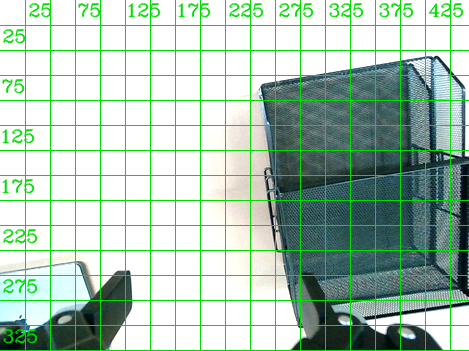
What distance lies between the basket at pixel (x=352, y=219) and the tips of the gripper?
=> Approximately 40.7 cm.
